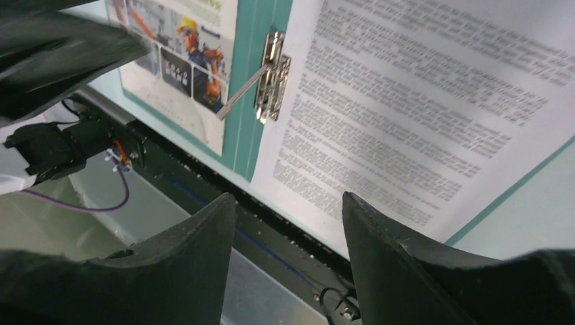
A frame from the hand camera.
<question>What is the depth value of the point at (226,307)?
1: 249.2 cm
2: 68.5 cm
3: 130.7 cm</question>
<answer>2</answer>
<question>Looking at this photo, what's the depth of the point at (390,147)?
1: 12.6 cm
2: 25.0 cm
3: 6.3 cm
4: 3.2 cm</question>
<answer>2</answer>
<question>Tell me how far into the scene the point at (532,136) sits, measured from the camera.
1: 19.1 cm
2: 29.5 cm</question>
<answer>1</answer>
